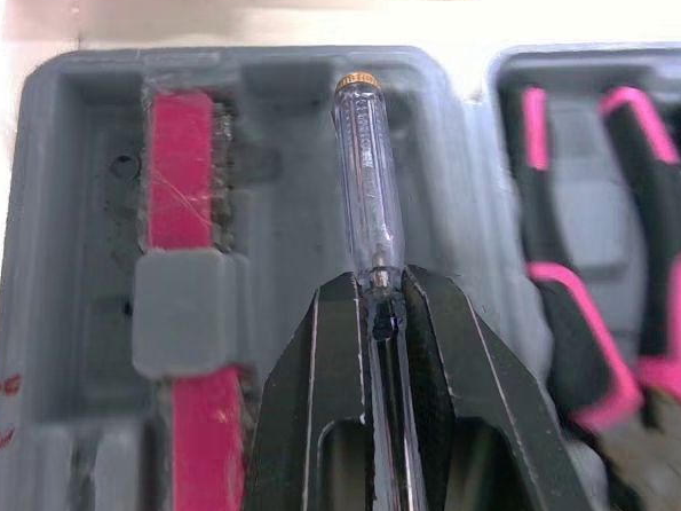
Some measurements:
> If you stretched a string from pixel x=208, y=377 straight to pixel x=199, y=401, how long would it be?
~6 millimeters.
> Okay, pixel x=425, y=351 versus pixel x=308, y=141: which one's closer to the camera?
Pixel x=425, y=351.
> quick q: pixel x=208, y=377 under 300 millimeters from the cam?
Yes.
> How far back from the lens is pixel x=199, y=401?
~104 millimeters.
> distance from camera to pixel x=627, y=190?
~130 millimeters.
